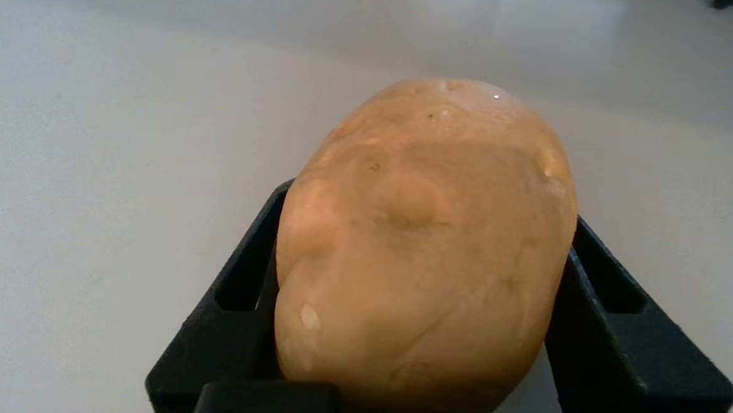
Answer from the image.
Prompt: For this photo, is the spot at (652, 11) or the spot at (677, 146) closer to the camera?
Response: The spot at (677, 146) is the nearer one.

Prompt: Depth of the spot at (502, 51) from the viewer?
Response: It's roughly 7.3 inches from the lens.

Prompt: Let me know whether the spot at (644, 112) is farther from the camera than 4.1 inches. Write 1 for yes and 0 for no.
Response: 1

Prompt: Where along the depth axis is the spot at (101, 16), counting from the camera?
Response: Roughly 7.5 inches.

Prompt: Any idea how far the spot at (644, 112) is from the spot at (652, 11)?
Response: roughly 2.9 inches

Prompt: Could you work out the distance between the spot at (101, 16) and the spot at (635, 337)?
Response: Looks like 9.3 inches.

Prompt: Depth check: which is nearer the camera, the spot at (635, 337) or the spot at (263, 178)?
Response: The spot at (635, 337), it seems.

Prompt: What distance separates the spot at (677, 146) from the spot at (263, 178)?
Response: 6.4 inches or so.

